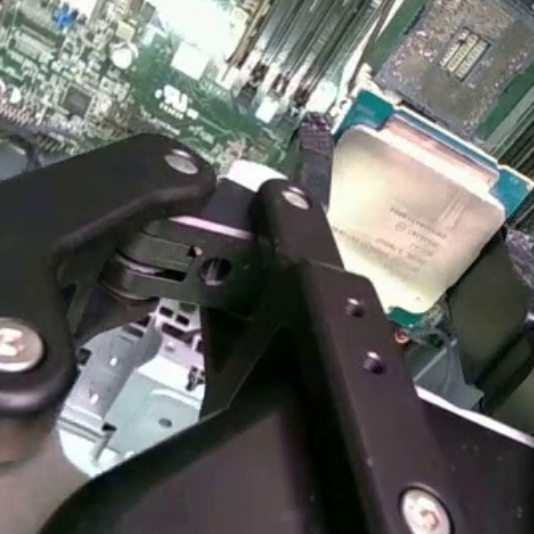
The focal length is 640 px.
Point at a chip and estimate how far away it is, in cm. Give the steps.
Position in the image: (472, 40)
Opposite edges: (418, 20), (509, 84)
Size in pixels = sqrt((509 - 418)^2 + (84 - 20)^2) = 111 px
Physical size ≈ 4.7 cm
Depth = focal length * physical size / size in pixels = 640 * 4.7 / 111 = 27.1 cm
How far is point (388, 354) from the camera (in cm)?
8.0
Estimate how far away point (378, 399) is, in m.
0.072
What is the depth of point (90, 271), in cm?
8.7
